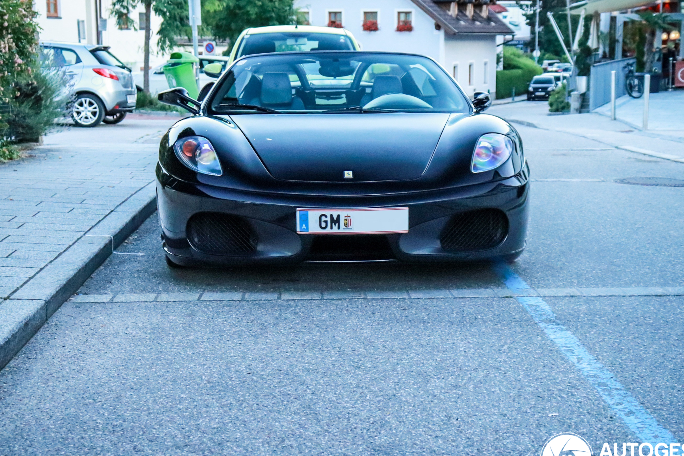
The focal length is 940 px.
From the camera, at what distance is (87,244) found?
5450 mm

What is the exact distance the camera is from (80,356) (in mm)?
3797

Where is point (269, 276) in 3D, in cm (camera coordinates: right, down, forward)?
(-39, 26, 511)

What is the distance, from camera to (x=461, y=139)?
4.91 meters

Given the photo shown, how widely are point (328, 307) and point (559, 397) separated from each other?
1508mm

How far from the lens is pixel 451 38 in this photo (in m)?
49.9

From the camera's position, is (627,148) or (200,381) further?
(627,148)

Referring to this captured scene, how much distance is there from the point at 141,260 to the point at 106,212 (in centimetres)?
109

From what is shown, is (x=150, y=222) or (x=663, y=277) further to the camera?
(x=150, y=222)

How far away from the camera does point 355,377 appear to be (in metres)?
3.49

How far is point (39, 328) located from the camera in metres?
4.17

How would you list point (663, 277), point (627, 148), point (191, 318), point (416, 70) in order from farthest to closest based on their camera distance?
point (627, 148) > point (416, 70) > point (663, 277) > point (191, 318)

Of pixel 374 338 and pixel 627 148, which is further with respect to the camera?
pixel 627 148

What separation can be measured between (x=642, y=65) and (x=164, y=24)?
51.2ft

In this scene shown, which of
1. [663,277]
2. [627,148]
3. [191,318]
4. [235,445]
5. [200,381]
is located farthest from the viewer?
[627,148]

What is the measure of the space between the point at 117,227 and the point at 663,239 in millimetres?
3551

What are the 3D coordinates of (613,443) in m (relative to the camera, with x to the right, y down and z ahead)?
(0.82, 0.65, 2.85)

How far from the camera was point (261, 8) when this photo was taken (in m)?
41.9

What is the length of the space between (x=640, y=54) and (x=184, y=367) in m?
30.3

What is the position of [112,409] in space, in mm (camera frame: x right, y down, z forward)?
(-776, 613, 3191)

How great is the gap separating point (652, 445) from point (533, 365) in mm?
810

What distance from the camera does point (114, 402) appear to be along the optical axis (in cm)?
327

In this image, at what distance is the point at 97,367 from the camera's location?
3.66 m
